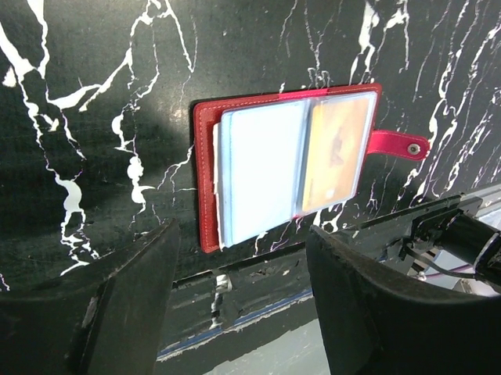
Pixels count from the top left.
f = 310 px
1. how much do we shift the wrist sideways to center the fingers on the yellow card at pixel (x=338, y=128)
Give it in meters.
Approximately 0.070 m to the right.
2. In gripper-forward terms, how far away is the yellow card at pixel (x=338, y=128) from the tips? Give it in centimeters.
9.9 cm or so.
